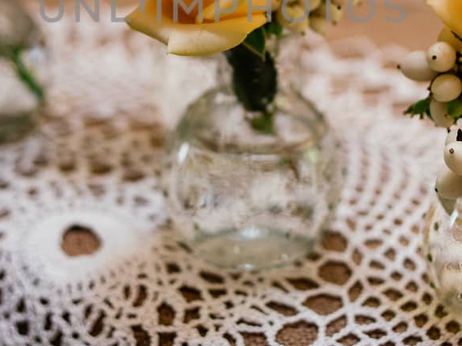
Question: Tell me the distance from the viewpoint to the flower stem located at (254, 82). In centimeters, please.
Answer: Maybe 53.7cm.

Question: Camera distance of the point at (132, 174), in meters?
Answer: 0.631m or so.

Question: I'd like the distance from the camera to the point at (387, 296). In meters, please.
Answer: About 0.533m from the camera.

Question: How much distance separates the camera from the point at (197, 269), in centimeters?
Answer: About 55.3cm.

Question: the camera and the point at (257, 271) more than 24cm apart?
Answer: Yep

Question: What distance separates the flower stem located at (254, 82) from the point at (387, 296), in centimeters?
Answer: I get 10.9cm.

